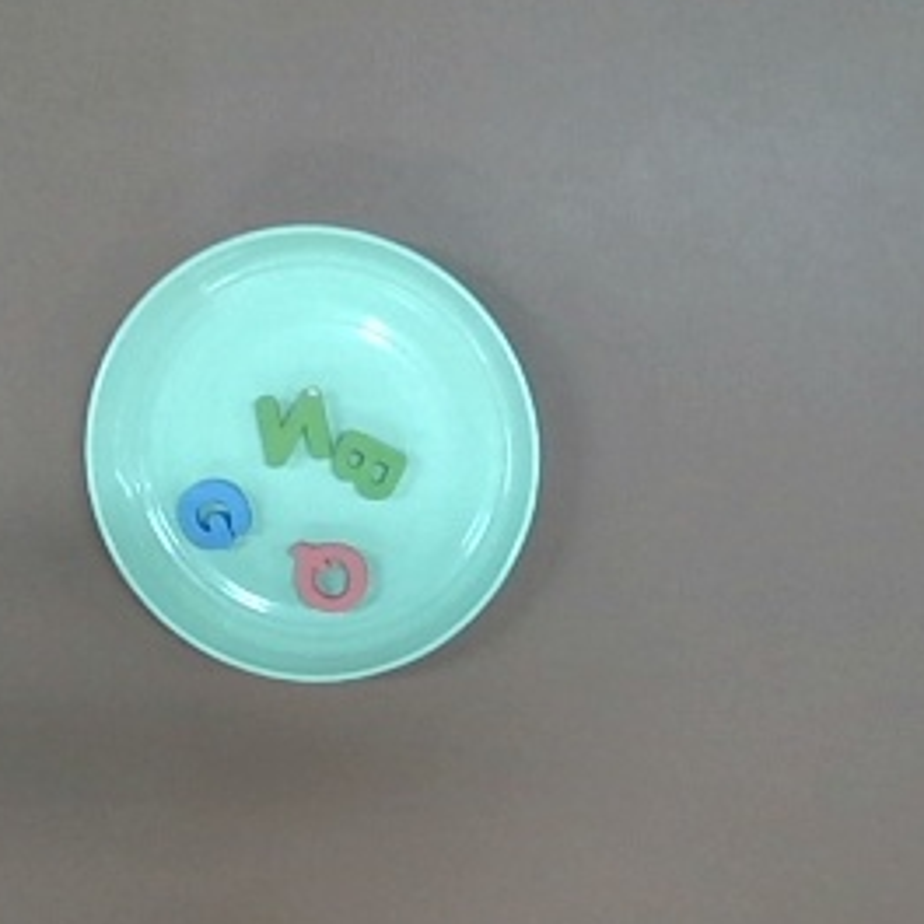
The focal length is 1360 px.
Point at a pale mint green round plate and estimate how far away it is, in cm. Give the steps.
Pixel: (316, 414)
Opposite edges: (108, 351), (515, 555)
Size in pixels = √((515 - 108)² + (555 - 351)²) = 455 px
True size ≈ 19.7 cm
Depth = focal length × true size / size in pixels = 1360 × 19.7 / 455 = 58.9 cm
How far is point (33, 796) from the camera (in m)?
0.653
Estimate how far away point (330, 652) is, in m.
0.619
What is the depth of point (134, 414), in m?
0.600
